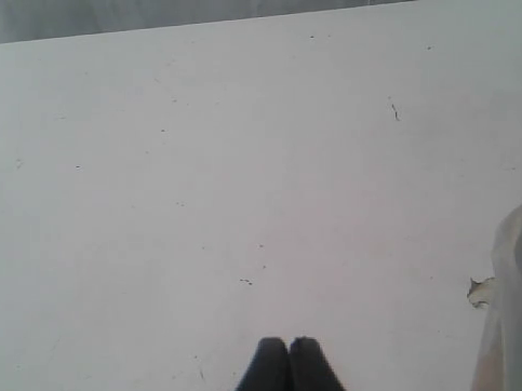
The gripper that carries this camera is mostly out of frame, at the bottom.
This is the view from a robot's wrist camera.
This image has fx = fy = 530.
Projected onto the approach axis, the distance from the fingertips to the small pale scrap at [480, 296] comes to 17 centimetres.
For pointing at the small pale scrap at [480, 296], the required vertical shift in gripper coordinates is down.
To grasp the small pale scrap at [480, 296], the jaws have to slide right.
